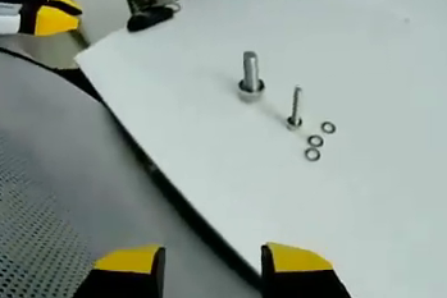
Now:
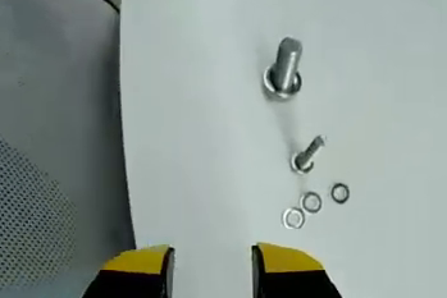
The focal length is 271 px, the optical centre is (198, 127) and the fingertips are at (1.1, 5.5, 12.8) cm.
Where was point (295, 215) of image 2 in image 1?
[311, 152]
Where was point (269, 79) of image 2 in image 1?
[241, 88]
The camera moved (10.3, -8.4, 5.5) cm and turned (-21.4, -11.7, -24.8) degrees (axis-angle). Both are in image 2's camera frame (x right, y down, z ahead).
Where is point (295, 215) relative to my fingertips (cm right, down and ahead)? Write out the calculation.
Same point in image 1: (311, 152)
Lens distortion: large, but it has little effect on this depth
Without the rotation = (311, 152) rotated by (21.4, 11.7, 24.8) degrees = (380, 113)
Shift in y = 113 − 215 = -102 px
Pixels from centre = 113 − 127 = -14 px
Depth = (focal length × move down − pixels from centre × move ahead) / shift = (271 × (-8.4) − (-14) × 5.5) / (-102) = (-2276.4 − (-77)) / (-102) = -2199.4 / (-102) = 21.6 cm
Right of the camera ≈ 8.4 cm
Down from the camera ≈ 7.7 cm
From the fingertips = (right, down, depth) − fingertips = (8.4, 7.7, 21.6) − (1.1, 5.5, 12.8) = (7.3, 2.2, 8.8) cm
Between the fingers? no
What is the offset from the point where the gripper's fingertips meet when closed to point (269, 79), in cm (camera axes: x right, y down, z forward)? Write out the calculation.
Same point in image 1: (241, 88)
Lens distortion: small
Without the rotation = (241, 88) rotated by (21.4, 11.7, 24.8) degrees = (348, 11)
Shift in x = 348 − 269 = 79 px
Pixels from centre = 348 − 198 = 150 px
Depth = (focal length × move right − pixels from centre × move ahead) / shift = (271 × 10.3 − 150 × 5.5) / 79 = (2791.3 − 825) / 79 = 1966.3 / 79 = 24.9 cm
Right of the camera ≈ 6.7 cm
Down from the camera ≈ -4.5 cm
From the fingertips = (right, down, depth) − fingertips = (6.7, -4.5, 24.9) − (1.1, 5.5, 12.8) = (5.6, -10.0, 12.1) cm
Between the fingers? no
